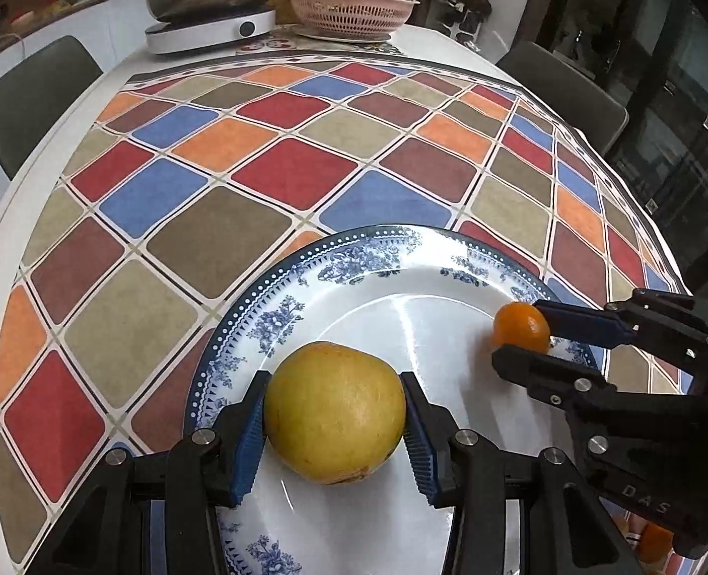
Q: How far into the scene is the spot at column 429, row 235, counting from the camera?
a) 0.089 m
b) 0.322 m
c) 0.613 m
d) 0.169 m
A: d
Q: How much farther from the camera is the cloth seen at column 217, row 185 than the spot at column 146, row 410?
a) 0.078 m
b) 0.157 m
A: a
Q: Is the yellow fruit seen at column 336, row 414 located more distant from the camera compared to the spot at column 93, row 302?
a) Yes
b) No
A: b
